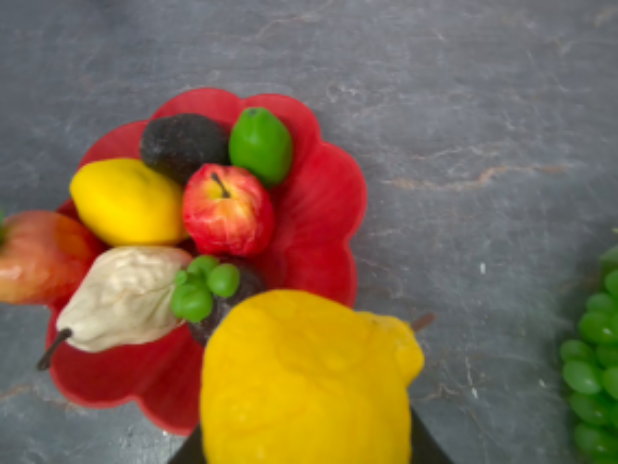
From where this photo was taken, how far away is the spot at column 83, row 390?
16.1 cm.
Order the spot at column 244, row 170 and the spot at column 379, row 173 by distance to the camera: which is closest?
The spot at column 244, row 170.
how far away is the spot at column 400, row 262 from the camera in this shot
22.6 cm.
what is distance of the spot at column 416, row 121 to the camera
28.0 cm.
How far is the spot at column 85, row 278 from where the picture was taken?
16.5 cm.
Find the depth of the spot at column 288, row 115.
23.6 cm.
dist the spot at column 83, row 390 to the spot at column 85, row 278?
6.5 cm.
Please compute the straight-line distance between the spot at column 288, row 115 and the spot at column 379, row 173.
10.3 cm.
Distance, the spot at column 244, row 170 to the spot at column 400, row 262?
14.9 cm.
